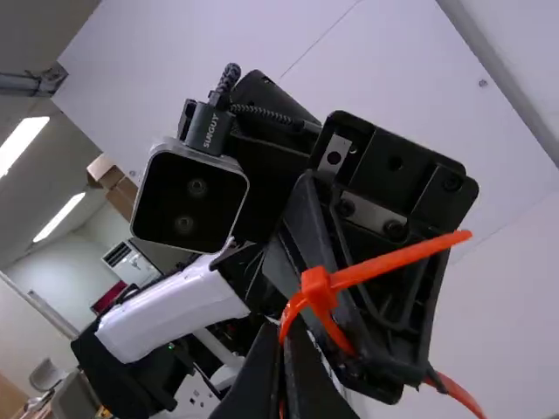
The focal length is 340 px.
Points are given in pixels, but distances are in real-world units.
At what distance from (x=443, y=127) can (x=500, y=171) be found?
0.171 metres

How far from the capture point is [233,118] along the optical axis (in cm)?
14.5

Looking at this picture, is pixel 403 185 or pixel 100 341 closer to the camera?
pixel 403 185

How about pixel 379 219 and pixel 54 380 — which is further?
pixel 54 380

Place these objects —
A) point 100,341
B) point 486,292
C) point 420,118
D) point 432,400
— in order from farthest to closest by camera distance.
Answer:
point 420,118
point 486,292
point 432,400
point 100,341

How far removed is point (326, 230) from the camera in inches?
4.49

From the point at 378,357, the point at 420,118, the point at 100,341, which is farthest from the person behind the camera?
the point at 420,118

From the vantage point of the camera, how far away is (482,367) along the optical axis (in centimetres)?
57.2

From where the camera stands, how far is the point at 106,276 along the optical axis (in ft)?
17.035

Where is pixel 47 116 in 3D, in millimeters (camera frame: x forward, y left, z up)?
(2867, 1971, 821)

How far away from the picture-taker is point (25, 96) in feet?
2.427

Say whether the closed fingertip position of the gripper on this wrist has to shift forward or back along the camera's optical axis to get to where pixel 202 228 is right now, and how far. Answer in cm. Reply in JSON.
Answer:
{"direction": "forward", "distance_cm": 5.3}

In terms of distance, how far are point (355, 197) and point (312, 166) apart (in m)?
0.030

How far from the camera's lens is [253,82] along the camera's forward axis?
0.701 ft

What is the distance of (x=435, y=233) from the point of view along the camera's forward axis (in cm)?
13.5

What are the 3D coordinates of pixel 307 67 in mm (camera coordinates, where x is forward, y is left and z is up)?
(743, -57, 318)

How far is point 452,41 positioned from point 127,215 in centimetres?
274.3

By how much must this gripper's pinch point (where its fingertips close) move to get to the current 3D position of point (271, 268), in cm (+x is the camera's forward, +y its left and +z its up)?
(5.0, 0.5, 1.2)

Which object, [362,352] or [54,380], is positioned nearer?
[362,352]

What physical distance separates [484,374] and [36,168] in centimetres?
394.1

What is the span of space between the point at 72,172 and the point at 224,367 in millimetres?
3622

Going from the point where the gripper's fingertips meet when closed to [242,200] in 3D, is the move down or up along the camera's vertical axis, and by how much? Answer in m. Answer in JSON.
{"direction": "up", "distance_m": 0.041}

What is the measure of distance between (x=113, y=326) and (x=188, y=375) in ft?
0.404

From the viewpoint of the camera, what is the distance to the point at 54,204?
13.710 feet

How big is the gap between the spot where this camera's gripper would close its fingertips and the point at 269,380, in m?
0.032

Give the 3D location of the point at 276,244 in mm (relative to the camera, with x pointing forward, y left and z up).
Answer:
(146, 2, -13)

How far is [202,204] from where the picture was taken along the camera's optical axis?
0.143 m
